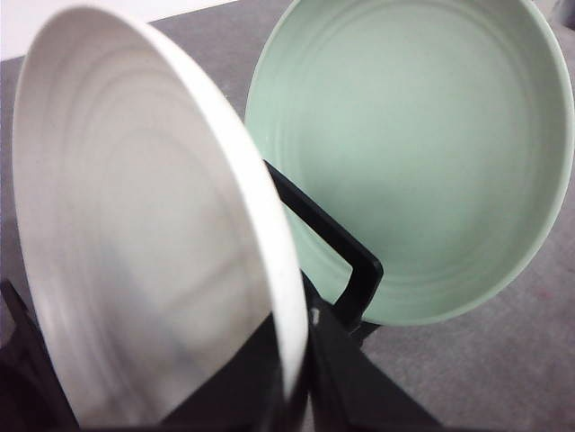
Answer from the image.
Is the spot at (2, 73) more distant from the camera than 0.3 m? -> yes
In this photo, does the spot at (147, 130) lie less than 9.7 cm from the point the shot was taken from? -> no
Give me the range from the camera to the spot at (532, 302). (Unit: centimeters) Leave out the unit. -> 30.0
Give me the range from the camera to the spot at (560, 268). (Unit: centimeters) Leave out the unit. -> 32.3
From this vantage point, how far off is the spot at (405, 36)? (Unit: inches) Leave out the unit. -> 9.2
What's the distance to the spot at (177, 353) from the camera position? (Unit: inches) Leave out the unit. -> 6.6
